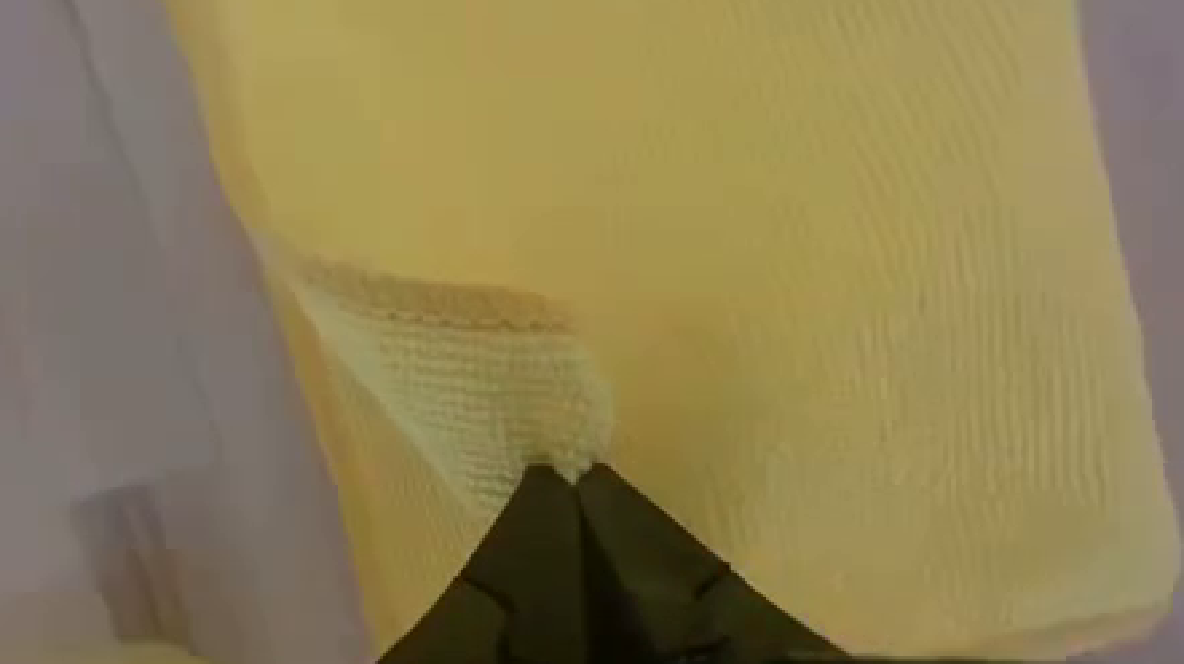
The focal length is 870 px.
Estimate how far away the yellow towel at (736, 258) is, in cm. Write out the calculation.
Actual span ~ 15.4 cm
Edge pixels: (269, 258), (1118, 258)
Span in the image = 1118 - 269 = 849 px
Distance from the camera = focal length * actual span / span in the image = 870 * 15.4 / 849 = 15.8 cm
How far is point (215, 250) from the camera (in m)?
0.184
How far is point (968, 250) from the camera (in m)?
0.148
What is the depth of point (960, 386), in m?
0.151
